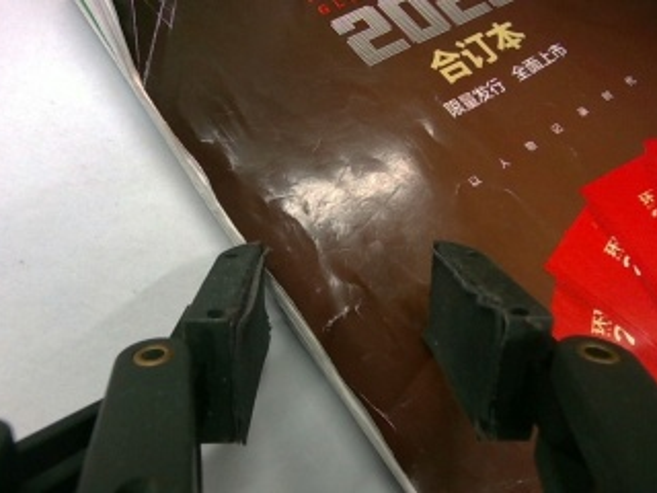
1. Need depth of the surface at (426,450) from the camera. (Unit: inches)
about 3.8 in
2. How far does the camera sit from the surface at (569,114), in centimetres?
about 16.0 cm
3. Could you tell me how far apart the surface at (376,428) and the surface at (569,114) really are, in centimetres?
about 13.1 cm
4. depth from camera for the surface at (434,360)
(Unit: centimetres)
about 10.1 cm
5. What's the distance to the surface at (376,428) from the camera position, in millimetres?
about 93 mm
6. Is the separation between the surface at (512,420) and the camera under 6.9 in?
yes
